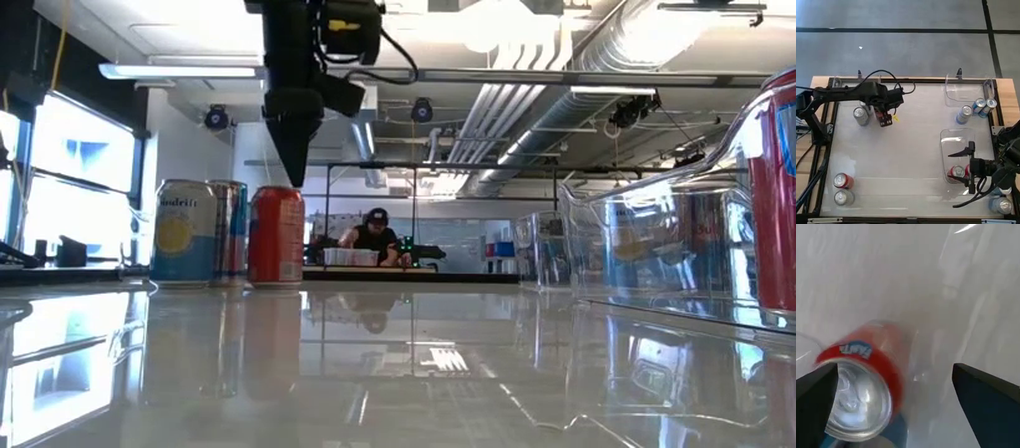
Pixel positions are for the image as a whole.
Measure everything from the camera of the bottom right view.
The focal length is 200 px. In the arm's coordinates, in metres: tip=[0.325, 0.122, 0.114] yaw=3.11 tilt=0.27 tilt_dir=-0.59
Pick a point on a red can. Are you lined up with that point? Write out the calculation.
Red can: pixel (864, 379)
Where the gripper would land: (914, 333)
Offset right in the picture ~ -0.020 m
Offset up in the picture ~ -0.006 m
Picture right, in the arm's axes = (cos(yaw), sin(yaw)) = (cos(3.11), sin(3.11)) = (-1.000, 0.032)
Picture up, in the arm's axes = (-sin(yaw), cos(yaw)) = (-0.032, -1.000)
Move = offset right * picture right + offset up * picture up = -0.020 * (-1.000, 0.032) + (-0.006) * (-0.032, -1.000) = (0.020, 0.005) m
Target = tip + move = (0.325, 0.122) + (0.020, 0.005) = (0.345, 0.127) m
Length of the move = sqrt(0.020**2 + 0.005**2) = 0.021 m
Lined up (within 0.02 m)? 0.021 >= 0.02, so no
